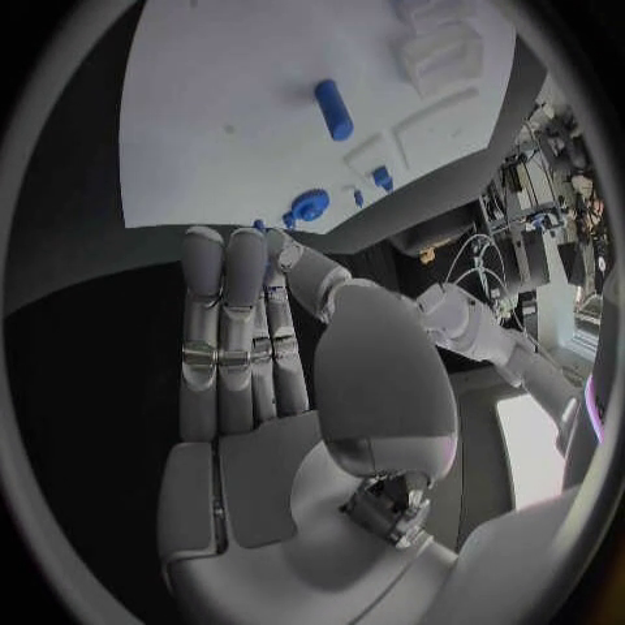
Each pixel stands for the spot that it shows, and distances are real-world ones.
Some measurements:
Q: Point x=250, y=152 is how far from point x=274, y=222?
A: Approximately 14.6 cm.
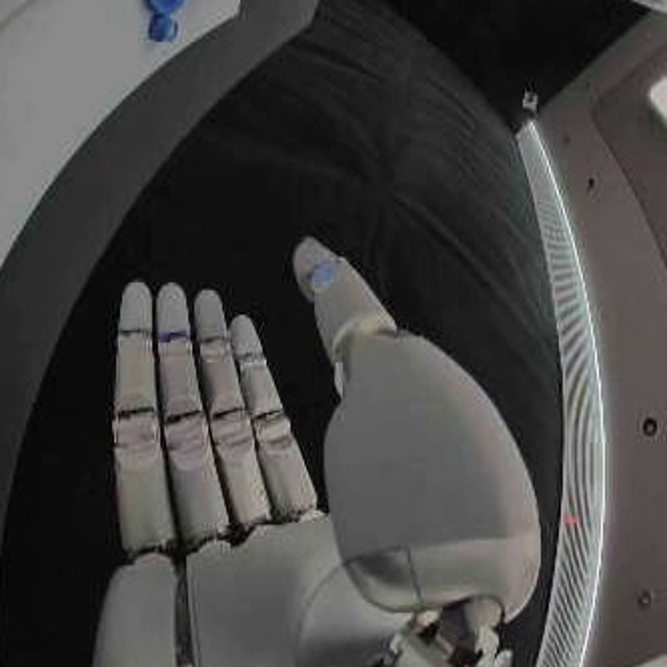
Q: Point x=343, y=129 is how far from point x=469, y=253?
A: Approximately 68.2 cm.
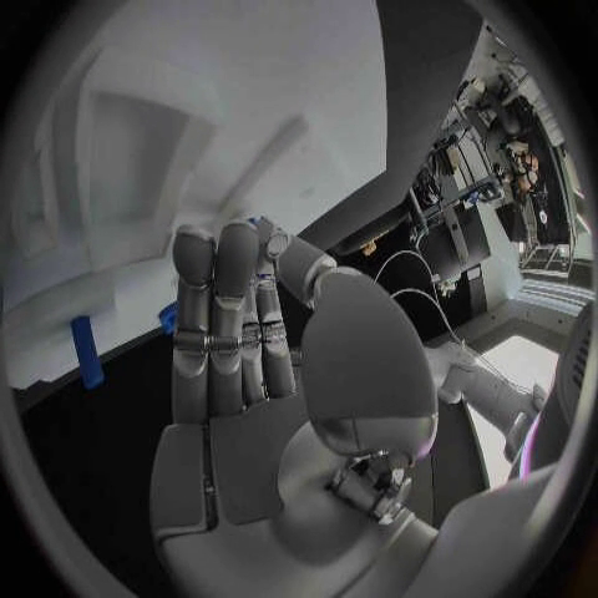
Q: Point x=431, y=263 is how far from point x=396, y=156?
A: Approximately 112.5 cm.
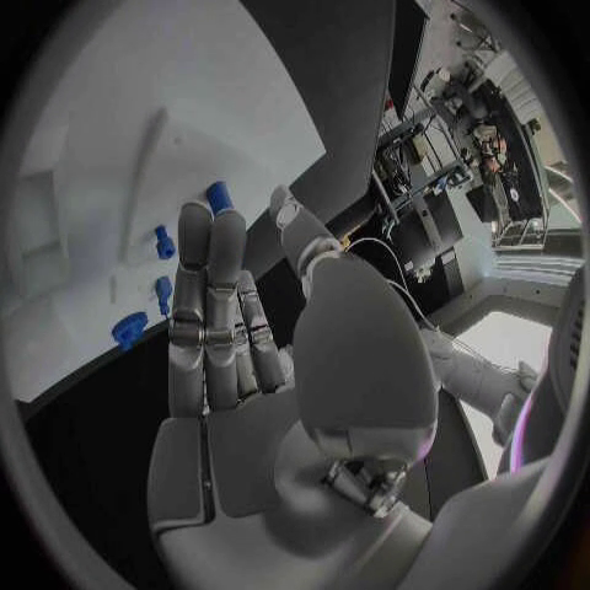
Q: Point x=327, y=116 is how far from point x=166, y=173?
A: Approximately 13.2 cm.
